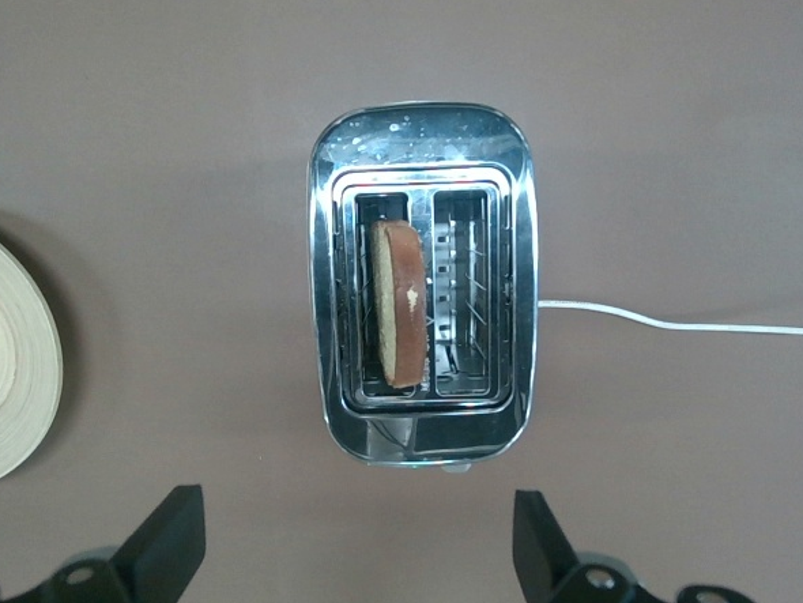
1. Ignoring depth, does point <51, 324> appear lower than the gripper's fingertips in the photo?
No.
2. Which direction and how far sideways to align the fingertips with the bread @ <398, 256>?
Lining my fingers up with the bread @ <398, 256> takes a sideways move of 1 centimeter to the right.
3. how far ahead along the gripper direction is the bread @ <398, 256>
The approach-axis offset between the TCP and the bread @ <398, 256> is 15 centimeters.
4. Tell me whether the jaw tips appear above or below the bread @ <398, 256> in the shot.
In the shot, the jaw tips are below the bread @ <398, 256>.
